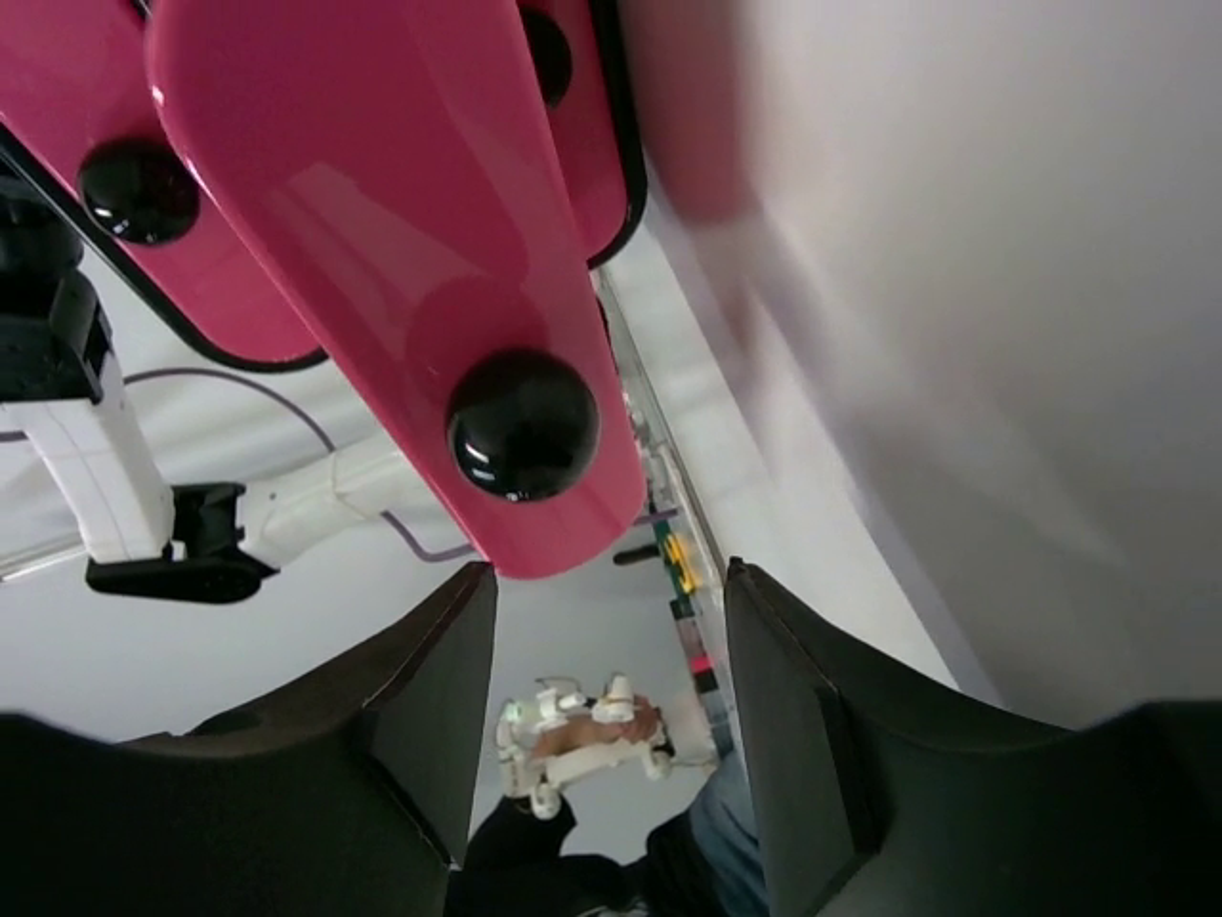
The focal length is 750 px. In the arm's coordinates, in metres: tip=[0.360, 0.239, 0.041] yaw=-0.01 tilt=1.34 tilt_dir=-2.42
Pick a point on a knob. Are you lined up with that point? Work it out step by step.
Knob: at (520, 426)
Going straight down, the gripper lands at: (864, 495)
Gap right in the picture ≈ -0.032 m
Gap up in the picture ≈ 0.013 m
Picture right, in the arm's axes = (cos(yaw), sin(yaw)) = (cos(-0.01), sin(-0.01)) = (1.000, -0.010)
Picture up, in the arm's axes = (-sin(yaw), cos(yaw)) = (0.010, 1.000)
Move = gap right · picture right + gap up · picture up = -0.032 · (1.000, -0.010) + 0.013 · (0.010, 1.000) = (-0.032, 0.013) m
New position = tip + move = (0.360, 0.239) + (-0.032, 0.013) = (0.328, 0.252) m
Distance to move = √((-0.032)² + 0.013²) = 0.035 m
Lined up (within 0.02 m)? 0.035 ≥ 0.02, so no
